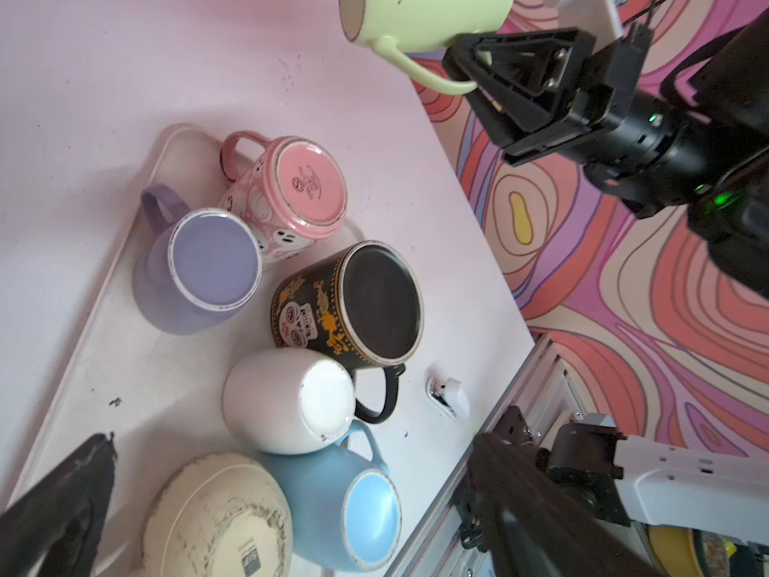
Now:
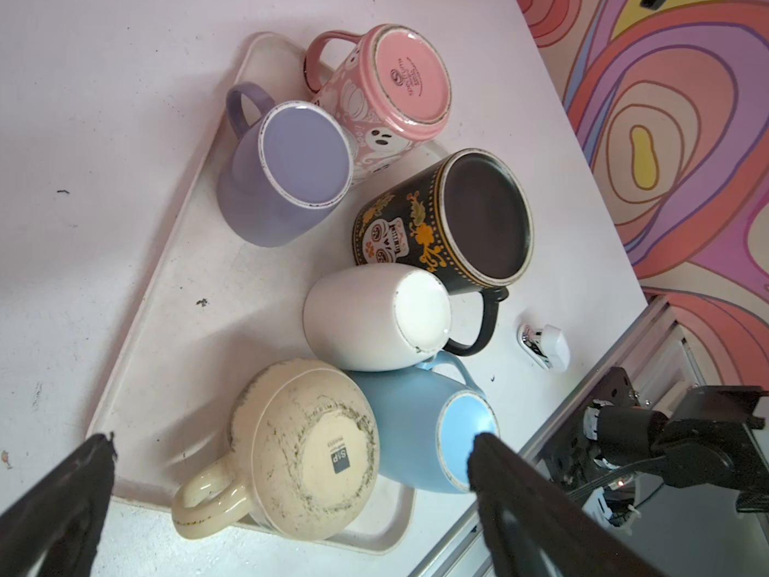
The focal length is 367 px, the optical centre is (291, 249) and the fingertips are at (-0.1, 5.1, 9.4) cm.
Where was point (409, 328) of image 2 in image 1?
[314, 419]
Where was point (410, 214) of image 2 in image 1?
[316, 301]
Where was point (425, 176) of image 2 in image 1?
[330, 263]
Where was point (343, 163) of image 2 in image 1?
[252, 263]
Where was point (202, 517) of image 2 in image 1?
out of view
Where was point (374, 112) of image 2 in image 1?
[278, 217]
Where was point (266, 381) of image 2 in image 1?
[179, 486]
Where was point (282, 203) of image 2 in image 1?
[194, 305]
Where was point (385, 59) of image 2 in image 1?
[286, 170]
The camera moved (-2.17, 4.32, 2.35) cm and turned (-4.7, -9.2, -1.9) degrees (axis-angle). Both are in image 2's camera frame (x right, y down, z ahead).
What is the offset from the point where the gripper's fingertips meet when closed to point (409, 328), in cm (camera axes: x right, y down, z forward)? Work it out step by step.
In image 1: (314, 419)
Lens distortion: small, but non-square pixels can throw off triangulation
Estimated depth ~ 23.7 cm
Right of the camera ~ 7.6 cm
Down from the camera ~ 4.8 cm
Offset = (right, down, depth) - fingertips = (7.6, 4.8, 23.7) - (-0.1, 5.1, 9.4) = (7.7, -0.3, 14.3) cm
Would the fingertips close on that exact spot? no
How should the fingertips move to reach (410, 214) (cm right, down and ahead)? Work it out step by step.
In image 1: (316, 301)
Lens distortion: small, but non-square pixels can throw off triangulation
Estimated depth ~ 28.5 cm
Right of the camera ~ 9.2 cm
Down from the camera ~ -2.5 cm
Offset = (right, down, depth) - fingertips = (9.2, -2.5, 28.5) - (-0.1, 5.1, 9.4) = (9.3, -7.6, 19.1) cm
Would the fingertips close on that exact spot? no
